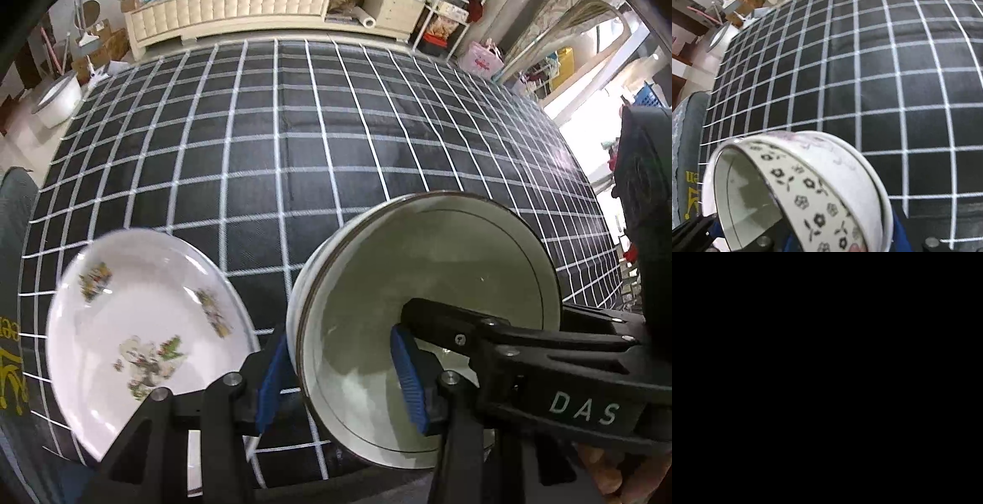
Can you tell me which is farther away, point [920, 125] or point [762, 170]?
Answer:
Point [920, 125].
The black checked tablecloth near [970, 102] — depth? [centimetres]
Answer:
16.1 cm.
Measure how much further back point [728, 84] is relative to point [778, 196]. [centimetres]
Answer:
34.5 cm.
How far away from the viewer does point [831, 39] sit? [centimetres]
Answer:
28.1 cm.
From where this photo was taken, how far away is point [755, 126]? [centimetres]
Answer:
30.6 cm.
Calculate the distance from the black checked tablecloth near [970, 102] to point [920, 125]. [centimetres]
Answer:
6.5 cm.
